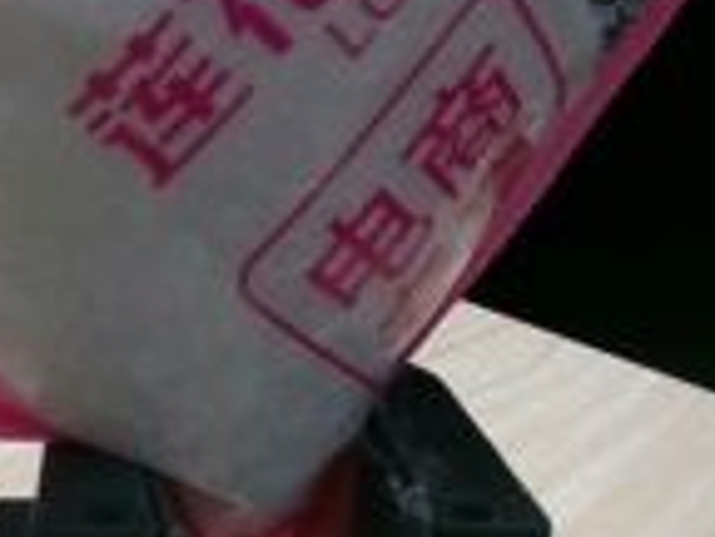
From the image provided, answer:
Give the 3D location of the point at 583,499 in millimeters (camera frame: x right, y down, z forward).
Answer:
(54, 57, 275)

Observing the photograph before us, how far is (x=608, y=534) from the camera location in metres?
0.260

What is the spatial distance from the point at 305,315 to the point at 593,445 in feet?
0.792

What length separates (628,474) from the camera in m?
0.290

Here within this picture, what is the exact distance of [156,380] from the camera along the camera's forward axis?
7.4cm

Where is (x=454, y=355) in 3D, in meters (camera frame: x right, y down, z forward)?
(0.028, 0.027, 0.343)

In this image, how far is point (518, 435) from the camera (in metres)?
0.301

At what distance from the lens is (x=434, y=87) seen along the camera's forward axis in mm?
72

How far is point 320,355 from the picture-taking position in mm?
77

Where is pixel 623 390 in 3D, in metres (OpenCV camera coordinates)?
(0.077, 0.037, 0.340)

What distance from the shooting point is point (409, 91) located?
72mm

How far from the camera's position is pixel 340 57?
0.068 m

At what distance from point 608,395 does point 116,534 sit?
0.279 m

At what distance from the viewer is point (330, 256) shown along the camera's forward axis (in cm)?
7.4
